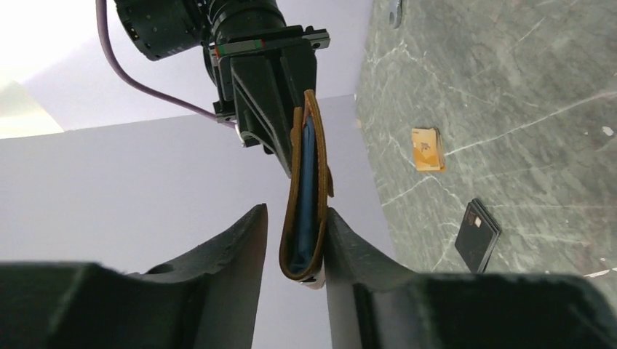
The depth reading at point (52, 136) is 891 mm.
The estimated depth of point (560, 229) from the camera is 268 mm.
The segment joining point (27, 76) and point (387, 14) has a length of 821 mm.
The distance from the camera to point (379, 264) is 81 mm.
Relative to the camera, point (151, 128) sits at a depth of 906 mm.
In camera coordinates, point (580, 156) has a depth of 241 mm.
